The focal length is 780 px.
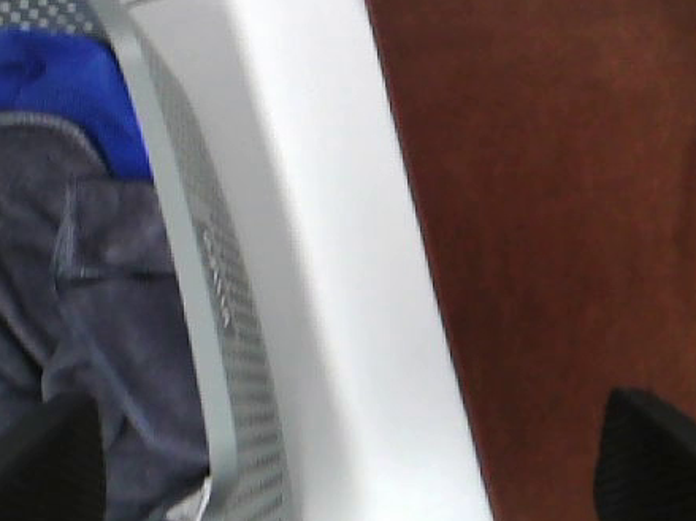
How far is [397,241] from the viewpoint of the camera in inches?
18.05

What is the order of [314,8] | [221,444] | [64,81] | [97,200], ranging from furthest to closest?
1. [314,8]
2. [64,81]
3. [97,200]
4. [221,444]

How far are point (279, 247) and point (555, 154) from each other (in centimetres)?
17.1

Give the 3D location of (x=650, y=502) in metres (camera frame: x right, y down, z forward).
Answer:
(0.040, 0.032, 0.104)

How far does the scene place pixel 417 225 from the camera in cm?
45.9

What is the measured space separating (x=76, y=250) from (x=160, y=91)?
0.094 m

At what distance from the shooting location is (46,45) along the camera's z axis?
0.435m

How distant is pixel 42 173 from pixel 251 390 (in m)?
0.160

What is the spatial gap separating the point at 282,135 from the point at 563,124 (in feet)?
0.550

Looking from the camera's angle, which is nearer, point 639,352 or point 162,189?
point 162,189

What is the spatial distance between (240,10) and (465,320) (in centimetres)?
24.2

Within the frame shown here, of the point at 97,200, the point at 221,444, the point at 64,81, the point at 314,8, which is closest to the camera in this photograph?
the point at 221,444

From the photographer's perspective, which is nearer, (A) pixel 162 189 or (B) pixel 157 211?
(A) pixel 162 189

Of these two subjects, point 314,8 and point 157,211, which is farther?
point 314,8

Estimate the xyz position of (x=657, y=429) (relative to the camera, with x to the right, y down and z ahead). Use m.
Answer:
(0.040, 0.022, 0.103)

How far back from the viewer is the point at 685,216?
44.2 cm

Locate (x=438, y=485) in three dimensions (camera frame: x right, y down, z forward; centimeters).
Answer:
(4.9, 12.3, 43.2)

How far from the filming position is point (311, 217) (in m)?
0.466

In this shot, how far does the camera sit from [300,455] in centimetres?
44.3

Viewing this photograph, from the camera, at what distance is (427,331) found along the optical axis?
44.8cm

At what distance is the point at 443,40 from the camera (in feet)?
1.568

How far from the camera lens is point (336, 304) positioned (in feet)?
1.496

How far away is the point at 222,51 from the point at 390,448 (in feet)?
0.866
